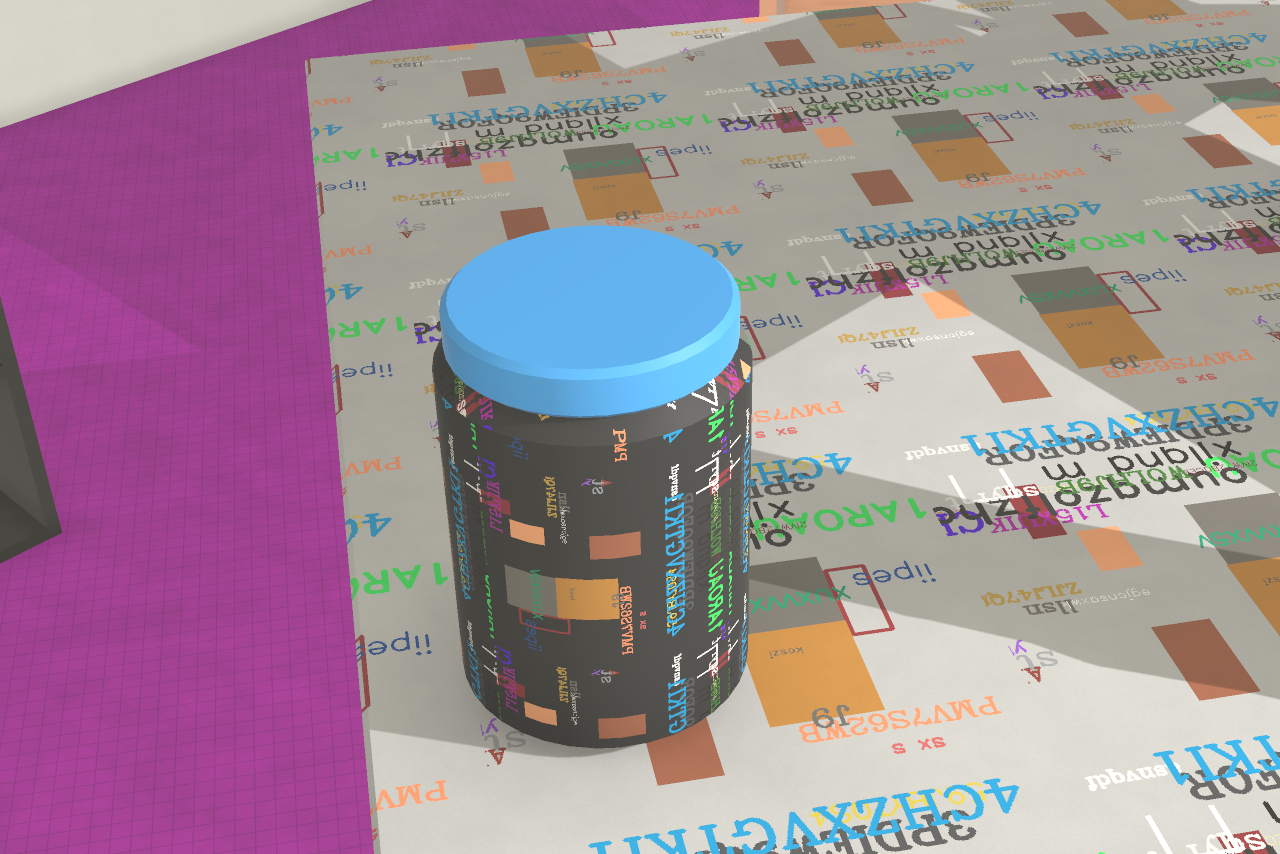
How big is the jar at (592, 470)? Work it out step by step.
Physical size ≈ 15.1 cm
Edge pixels: (592, 226), (592, 747)
Size in pixels = 747 - 226 = 521 px
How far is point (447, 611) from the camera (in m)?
0.574
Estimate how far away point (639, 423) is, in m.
0.455
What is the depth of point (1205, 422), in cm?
65.4
